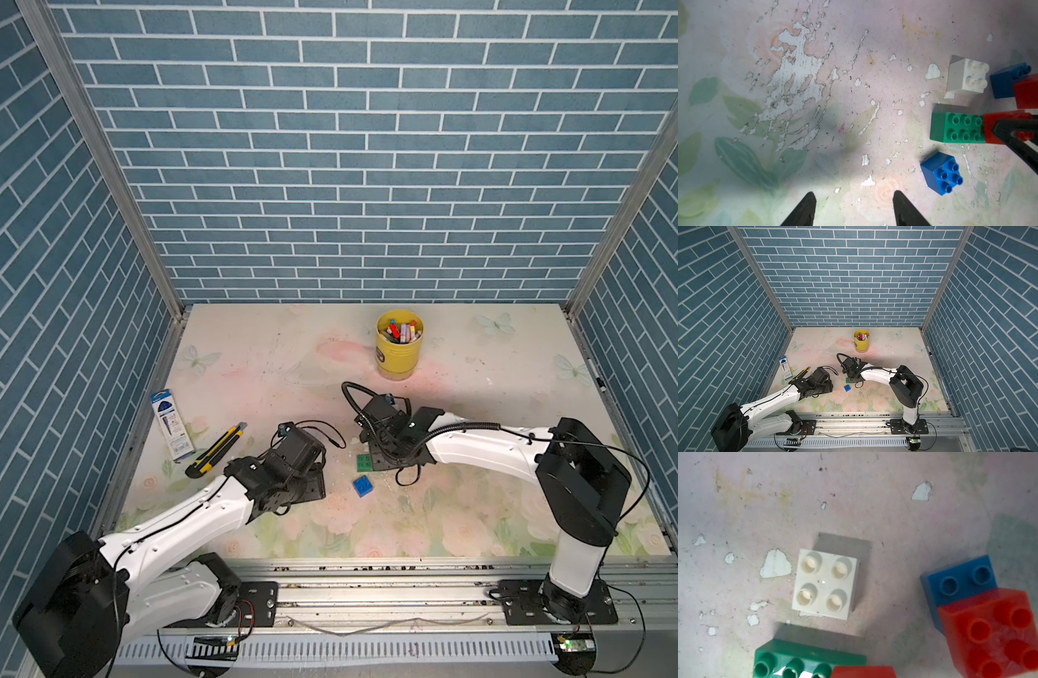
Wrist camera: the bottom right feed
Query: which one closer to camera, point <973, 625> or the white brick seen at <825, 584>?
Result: point <973, 625>
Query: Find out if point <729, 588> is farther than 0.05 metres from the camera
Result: yes
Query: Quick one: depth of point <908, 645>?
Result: 0.121 metres
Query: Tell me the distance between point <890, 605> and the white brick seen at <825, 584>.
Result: 0.043 metres
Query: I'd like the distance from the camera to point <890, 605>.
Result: 0.123 metres
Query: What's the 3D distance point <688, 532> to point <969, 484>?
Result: 0.185 metres
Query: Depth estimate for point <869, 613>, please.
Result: 0.124 metres
